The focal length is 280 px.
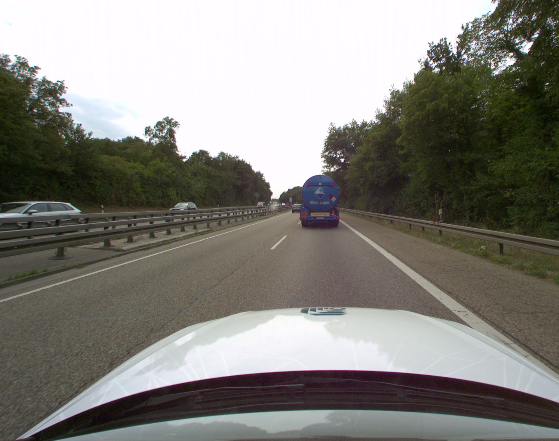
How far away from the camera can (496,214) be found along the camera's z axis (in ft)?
42.2

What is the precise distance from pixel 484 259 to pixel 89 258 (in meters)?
10.6

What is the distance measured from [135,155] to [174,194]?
33.8 meters

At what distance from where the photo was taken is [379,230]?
1556cm

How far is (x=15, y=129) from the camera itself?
802 inches

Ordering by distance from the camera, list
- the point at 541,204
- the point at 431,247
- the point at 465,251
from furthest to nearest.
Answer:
the point at 541,204, the point at 431,247, the point at 465,251

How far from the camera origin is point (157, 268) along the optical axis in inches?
284

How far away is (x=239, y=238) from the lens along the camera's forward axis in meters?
13.3

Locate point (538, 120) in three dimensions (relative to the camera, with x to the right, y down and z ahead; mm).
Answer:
(11013, -4156, 10052)

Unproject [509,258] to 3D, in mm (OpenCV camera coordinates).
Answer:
(5708, 959, 6200)

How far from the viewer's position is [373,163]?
32.3 metres

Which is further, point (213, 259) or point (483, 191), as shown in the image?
point (483, 191)

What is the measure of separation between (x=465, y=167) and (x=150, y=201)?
131ft

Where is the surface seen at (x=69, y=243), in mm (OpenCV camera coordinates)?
(-5481, 569, 8359)

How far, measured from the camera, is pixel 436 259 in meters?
6.93

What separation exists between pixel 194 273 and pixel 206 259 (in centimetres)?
177

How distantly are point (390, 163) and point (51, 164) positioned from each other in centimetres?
3095

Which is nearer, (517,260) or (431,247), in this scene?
(517,260)

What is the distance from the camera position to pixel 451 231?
9.73 meters

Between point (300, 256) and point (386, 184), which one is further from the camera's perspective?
point (386, 184)

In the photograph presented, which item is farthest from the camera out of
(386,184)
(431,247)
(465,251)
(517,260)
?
(386,184)

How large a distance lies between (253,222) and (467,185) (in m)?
17.9

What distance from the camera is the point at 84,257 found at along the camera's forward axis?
8730mm
